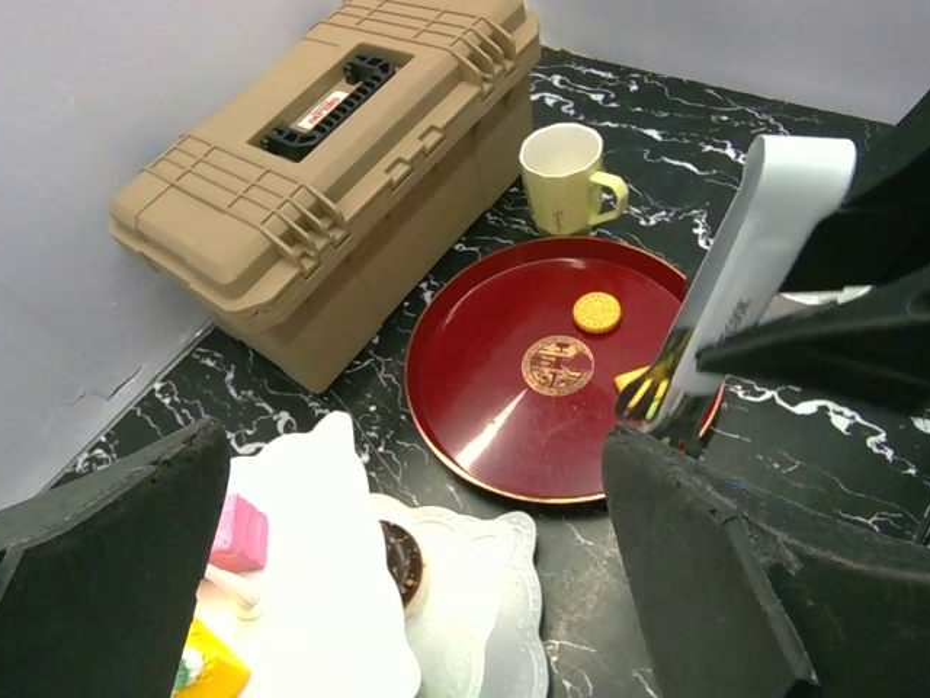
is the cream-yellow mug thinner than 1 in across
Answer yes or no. No
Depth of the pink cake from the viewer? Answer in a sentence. In camera coordinates, the pink cake has a depth of 11.6 in.
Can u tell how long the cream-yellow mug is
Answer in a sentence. The longest side of the cream-yellow mug is approximately 4.5 in.
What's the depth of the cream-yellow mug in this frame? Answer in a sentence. The z-distance from the camera to the cream-yellow mug is 24.1 in.
